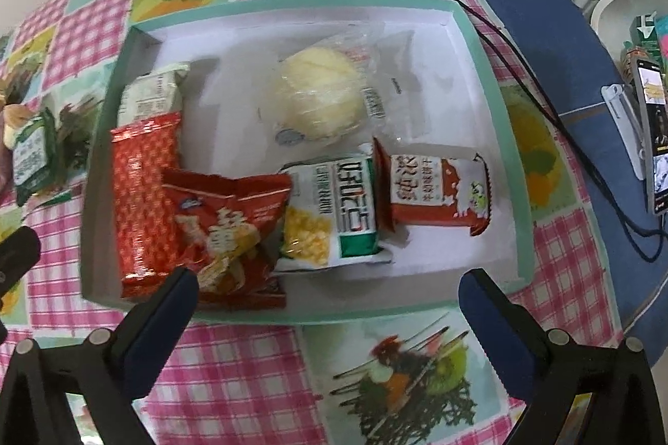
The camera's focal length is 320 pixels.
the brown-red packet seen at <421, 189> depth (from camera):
6.9 inches.
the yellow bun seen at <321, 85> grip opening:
1.9 inches.
